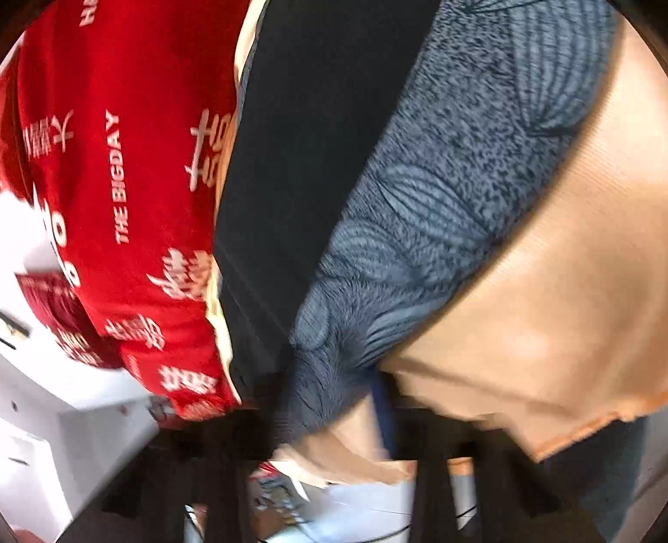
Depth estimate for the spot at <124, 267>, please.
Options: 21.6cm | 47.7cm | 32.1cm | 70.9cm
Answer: 47.7cm
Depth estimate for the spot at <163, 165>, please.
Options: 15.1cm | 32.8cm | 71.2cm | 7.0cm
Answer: 32.8cm
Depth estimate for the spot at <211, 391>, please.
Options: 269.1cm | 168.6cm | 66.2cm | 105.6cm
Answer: 105.6cm
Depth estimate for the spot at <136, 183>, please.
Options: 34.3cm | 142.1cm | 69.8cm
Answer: 34.3cm
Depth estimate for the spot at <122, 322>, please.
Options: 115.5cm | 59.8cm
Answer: 59.8cm
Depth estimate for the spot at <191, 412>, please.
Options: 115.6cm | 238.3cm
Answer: 115.6cm
